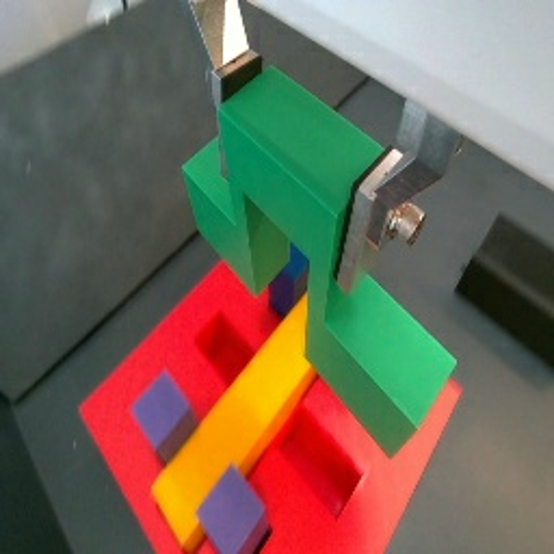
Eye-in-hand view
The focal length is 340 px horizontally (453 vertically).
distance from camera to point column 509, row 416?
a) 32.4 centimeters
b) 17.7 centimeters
a
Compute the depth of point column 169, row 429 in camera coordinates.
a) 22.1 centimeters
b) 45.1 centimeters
a
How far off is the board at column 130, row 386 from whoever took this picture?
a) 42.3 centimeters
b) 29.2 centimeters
b
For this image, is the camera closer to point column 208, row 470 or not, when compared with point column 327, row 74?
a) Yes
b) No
a
